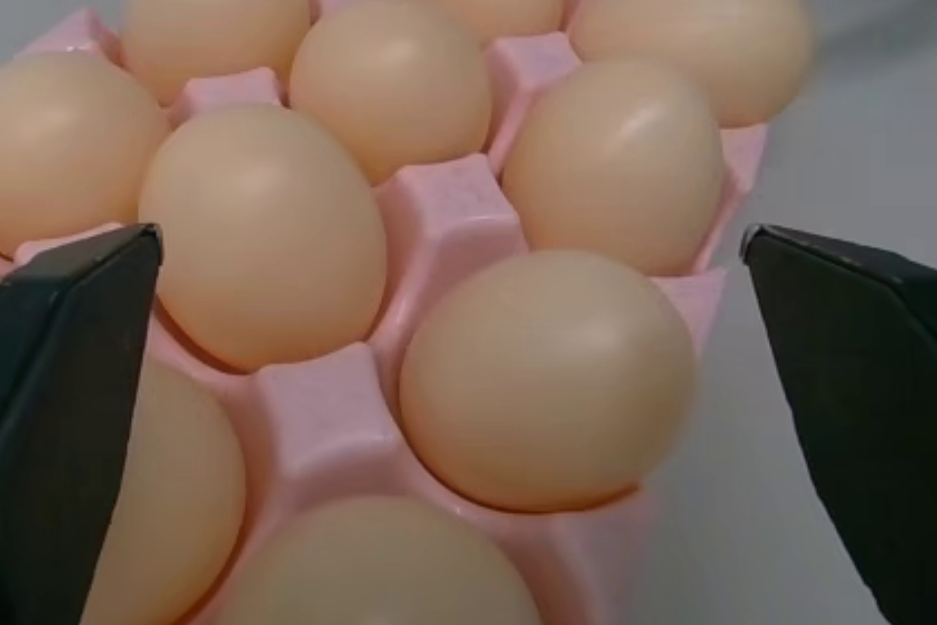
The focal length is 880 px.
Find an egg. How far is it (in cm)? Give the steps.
Position in the image: (378, 603)
Edge pixels: (225, 595), (539, 616)
Apparent span = sqrt((539 - 225)**2 + (616 - 595)**2) = 315 px
Real span ~ 3.7 cm
Distance = focal length * real span / apparent span = 880 * 3.7 / 315 = 10.3 cm
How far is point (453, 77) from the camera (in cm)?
15.6
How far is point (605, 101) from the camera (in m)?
0.149
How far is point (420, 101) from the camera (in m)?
0.151
